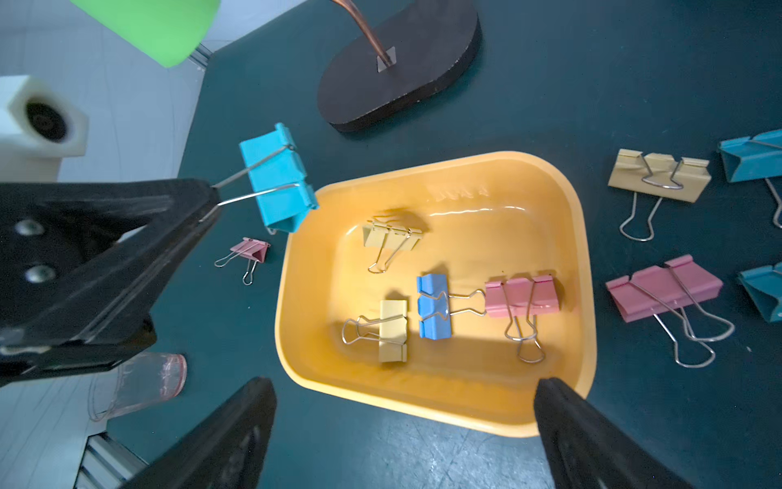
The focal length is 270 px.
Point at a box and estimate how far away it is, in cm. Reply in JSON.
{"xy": [423, 406], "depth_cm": 18.1}
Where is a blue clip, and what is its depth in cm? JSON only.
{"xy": [433, 305], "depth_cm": 24.4}
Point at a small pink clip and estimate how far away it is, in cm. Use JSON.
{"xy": [249, 252], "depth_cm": 38.4}
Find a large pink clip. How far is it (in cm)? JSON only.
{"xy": [664, 287], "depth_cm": 18.1}
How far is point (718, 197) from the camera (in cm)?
19.0
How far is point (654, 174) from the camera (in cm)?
19.5
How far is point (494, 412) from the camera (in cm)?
17.3
